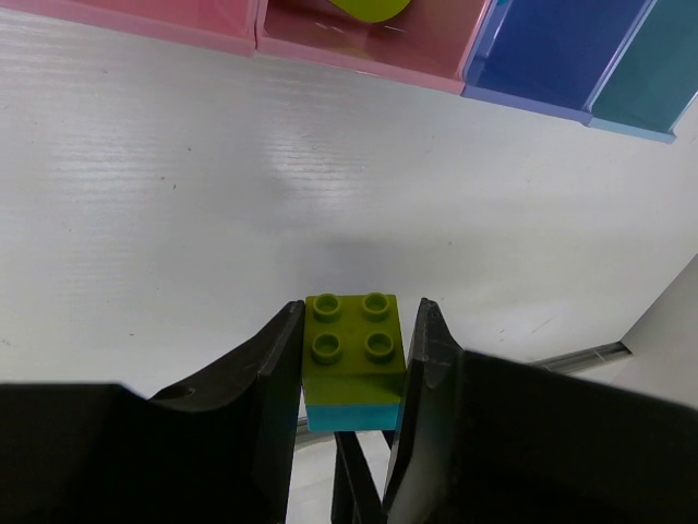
depth of point x=455, y=158: 27.0 cm
depth reading for the cyan brick near x=351, y=416: 14.7 cm
camera depth of the containers near x=360, y=59: 12.8 cm
